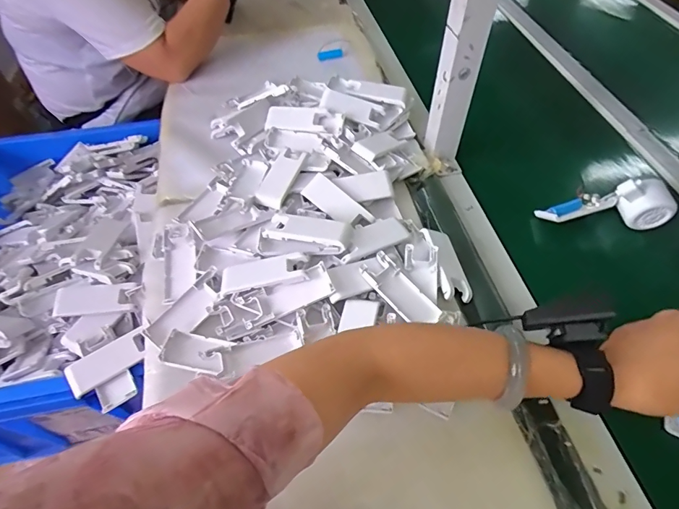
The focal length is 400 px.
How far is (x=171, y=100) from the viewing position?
0.71 meters

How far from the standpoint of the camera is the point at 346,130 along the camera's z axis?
59.7 cm

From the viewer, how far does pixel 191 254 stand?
1.606 ft

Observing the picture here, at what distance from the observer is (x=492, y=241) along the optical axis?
56.4cm

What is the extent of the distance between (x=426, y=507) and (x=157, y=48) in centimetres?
76.3

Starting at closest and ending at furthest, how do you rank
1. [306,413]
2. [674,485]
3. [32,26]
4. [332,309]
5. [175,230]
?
[306,413], [332,309], [175,230], [674,485], [32,26]

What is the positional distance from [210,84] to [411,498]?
70.7cm

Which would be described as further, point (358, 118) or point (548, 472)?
point (358, 118)

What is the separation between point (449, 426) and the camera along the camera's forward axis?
0.38m

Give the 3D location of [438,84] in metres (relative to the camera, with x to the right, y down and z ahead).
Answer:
(0.135, -0.233, 0.548)

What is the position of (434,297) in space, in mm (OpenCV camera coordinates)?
(110, 50, 467)

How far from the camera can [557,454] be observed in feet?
1.27

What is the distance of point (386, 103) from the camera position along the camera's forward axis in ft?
2.10

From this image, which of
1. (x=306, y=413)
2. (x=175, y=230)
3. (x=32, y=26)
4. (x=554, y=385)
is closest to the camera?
(x=306, y=413)

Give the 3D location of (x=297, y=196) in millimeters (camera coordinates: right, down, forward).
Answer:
(-57, -79, 543)

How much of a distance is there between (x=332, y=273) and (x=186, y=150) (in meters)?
0.40

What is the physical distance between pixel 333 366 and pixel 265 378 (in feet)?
0.23

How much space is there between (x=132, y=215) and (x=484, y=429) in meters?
0.56

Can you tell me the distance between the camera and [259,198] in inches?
20.96

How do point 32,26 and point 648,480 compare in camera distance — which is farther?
point 32,26

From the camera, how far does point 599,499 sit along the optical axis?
1.189ft

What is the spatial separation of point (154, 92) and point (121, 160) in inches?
8.26

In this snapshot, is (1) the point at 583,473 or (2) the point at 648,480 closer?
(1) the point at 583,473
